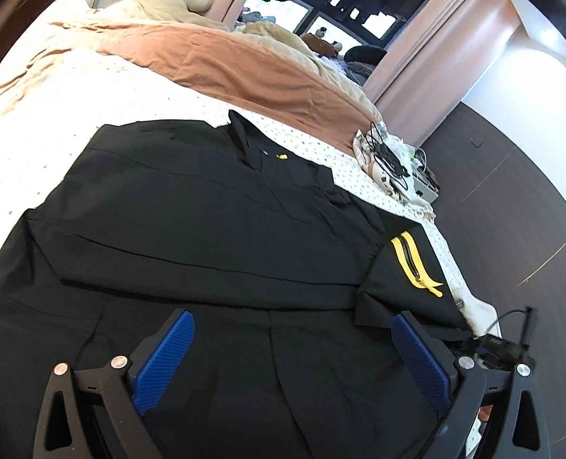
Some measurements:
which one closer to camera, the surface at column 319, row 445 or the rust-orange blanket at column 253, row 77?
The surface at column 319, row 445 is closer to the camera.

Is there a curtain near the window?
Yes, a pinkish curtain hangs beside the window.

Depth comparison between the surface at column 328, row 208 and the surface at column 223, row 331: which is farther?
The surface at column 328, row 208 is the farther one.

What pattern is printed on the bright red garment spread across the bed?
The garment is plain black.

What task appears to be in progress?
Folding a black garment.

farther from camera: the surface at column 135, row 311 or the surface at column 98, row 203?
The surface at column 98, row 203, by depth.

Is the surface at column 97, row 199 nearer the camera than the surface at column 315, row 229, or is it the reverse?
Should be the surface at column 97, row 199.

